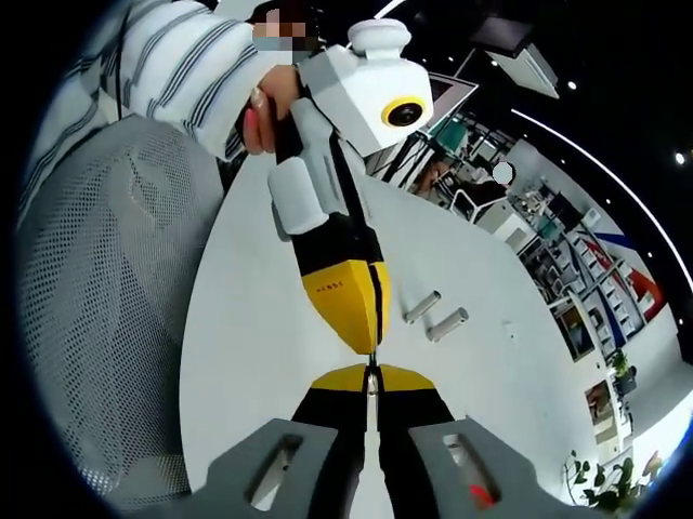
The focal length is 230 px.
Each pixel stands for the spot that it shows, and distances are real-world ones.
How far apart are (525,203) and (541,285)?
5.653 ft

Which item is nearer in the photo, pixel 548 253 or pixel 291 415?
pixel 291 415

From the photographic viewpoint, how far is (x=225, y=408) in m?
0.138

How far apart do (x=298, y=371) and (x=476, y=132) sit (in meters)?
6.179

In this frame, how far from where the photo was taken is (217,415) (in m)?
0.129

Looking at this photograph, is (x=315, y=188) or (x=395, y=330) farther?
(x=395, y=330)

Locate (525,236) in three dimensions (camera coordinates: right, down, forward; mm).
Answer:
(2845, -505, 3219)

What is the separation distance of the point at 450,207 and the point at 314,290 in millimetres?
2352

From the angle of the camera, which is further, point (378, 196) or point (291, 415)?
point (378, 196)

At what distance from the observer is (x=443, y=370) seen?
0.914 feet

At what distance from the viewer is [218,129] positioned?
98 millimetres

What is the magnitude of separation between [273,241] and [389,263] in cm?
18.8

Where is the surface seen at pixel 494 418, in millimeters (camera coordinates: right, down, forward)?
(207, 239, 252)

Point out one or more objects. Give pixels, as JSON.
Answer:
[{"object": "thin cotter pin", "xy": [371, 382]}]

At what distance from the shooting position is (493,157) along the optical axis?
15.660 feet

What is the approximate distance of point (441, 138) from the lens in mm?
1609

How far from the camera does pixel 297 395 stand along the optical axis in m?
0.179

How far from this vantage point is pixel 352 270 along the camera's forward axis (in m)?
0.096
